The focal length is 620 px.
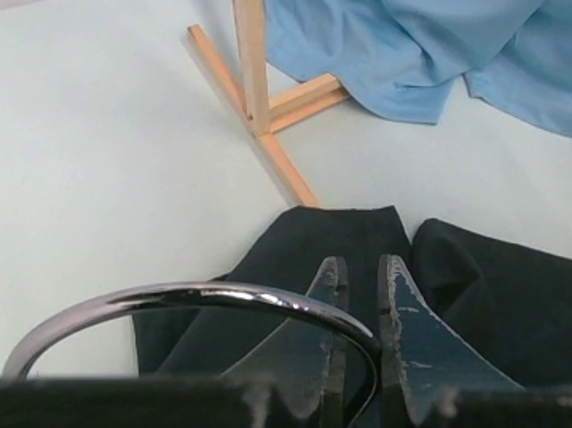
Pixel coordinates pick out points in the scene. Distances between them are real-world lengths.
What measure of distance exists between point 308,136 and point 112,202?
18.7 centimetres

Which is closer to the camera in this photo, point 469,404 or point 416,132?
point 469,404

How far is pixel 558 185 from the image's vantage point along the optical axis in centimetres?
57.1

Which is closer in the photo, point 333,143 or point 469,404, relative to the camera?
point 469,404

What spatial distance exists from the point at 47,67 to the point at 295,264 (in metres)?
0.325

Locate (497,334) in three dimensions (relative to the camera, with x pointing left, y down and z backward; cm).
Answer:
(-17.6, 10.1, -50.1)

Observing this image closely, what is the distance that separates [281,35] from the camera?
648mm

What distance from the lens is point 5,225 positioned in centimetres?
56.7

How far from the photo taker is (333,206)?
56.7 centimetres

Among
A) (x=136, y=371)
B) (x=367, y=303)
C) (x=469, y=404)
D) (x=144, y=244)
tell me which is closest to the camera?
(x=469, y=404)

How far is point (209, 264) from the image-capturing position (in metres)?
0.546

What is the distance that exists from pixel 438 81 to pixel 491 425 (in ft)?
2.009

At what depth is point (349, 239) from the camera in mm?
533

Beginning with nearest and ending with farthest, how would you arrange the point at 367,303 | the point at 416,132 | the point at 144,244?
1. the point at 367,303
2. the point at 144,244
3. the point at 416,132

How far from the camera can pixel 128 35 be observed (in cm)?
65.3

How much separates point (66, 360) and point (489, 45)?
0.457 m

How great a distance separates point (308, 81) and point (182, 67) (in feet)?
0.455

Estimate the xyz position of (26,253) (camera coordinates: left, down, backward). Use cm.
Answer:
(21.5, 3.3, -55.6)

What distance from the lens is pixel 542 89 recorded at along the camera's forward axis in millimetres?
589

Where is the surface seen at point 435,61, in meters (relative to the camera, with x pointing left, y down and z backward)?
(-0.147, -0.150, -0.593)

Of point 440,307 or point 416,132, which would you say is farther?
point 416,132

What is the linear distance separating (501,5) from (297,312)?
0.491m

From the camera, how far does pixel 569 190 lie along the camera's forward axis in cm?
56.9
